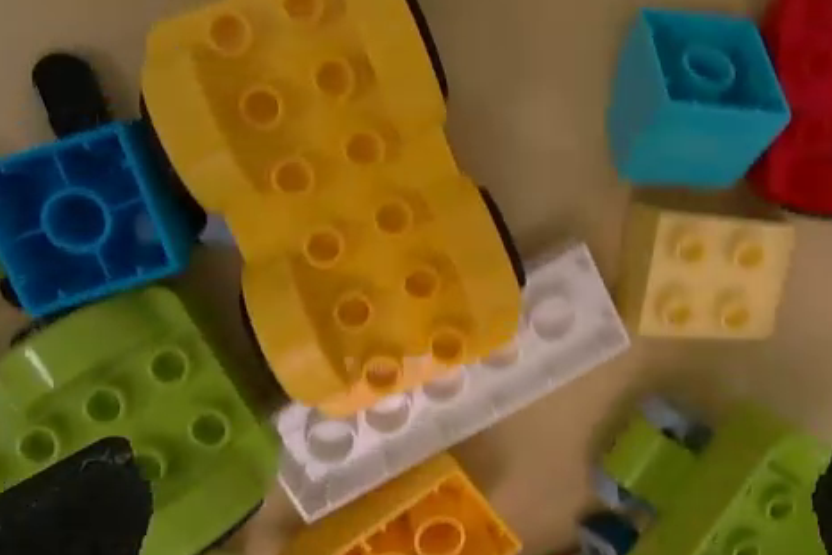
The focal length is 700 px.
Find a pale yellow block and give the pixel. -> x=707, y=272
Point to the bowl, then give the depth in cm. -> not in view
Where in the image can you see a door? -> not in view
Quick one: fingertip distance to the white block at x=577, y=309 (cm)? Round it. Leave out the unit. -> 9
